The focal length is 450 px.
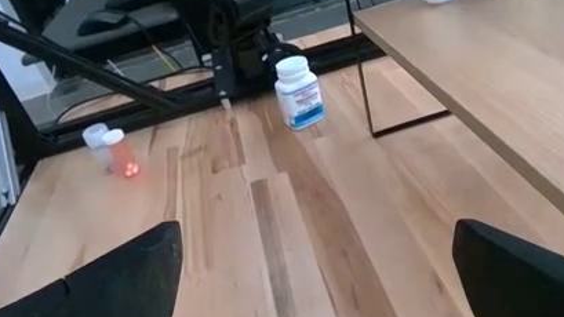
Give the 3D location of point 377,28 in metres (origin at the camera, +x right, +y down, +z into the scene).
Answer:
(0.086, -0.118, 0.403)

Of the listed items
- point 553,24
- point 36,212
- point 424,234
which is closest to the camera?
point 553,24

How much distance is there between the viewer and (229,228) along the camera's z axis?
0.451 meters

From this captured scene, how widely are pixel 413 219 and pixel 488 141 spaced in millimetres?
165

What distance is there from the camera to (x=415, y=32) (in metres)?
0.377

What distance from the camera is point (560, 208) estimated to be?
20.0cm

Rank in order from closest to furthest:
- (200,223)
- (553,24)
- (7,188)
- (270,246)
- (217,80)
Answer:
(553,24)
(270,246)
(200,223)
(7,188)
(217,80)

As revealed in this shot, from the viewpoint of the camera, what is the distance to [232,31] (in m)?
0.631

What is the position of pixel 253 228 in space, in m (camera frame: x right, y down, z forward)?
(-0.029, 0.069, 0.442)

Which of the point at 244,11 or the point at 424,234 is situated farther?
the point at 244,11

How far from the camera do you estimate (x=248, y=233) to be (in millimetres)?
438

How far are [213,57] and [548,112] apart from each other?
60.6cm

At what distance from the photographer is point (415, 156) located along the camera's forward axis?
0.474m

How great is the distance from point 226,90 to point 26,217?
31.7 centimetres

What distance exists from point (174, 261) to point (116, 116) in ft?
2.141

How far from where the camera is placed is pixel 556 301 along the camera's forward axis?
0.236 feet

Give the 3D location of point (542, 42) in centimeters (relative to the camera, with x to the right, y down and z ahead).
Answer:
(18.3, -8.2, 31.2)

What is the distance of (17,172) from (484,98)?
2.111 ft

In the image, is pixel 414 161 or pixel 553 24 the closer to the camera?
pixel 553 24

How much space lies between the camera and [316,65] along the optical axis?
0.693m

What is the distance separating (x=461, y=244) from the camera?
10.3 cm

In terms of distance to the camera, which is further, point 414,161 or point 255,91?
point 255,91
